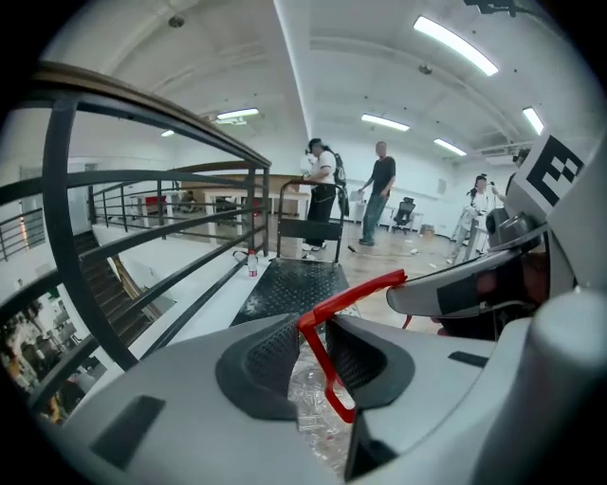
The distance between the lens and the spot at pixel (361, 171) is 4.27 metres.
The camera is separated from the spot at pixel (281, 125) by 3.92 metres.
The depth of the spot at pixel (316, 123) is 3.80 metres.
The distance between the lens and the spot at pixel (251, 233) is 1.04 metres.
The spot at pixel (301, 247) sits 1.56 metres from the camera.
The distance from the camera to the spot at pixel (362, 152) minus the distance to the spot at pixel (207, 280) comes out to 3.10 metres.
